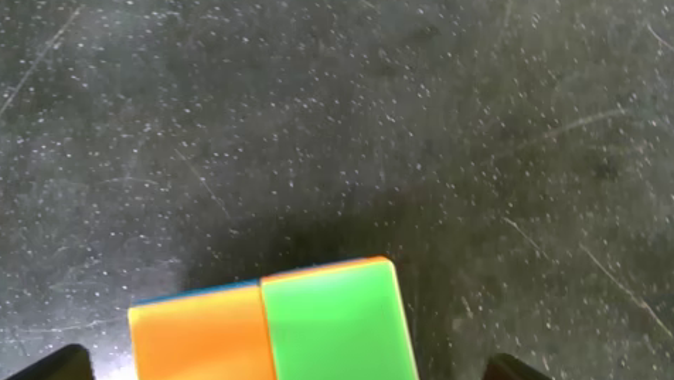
What's the camera's distance to the cube seen at (x=278, y=367)?
~3.3 in.
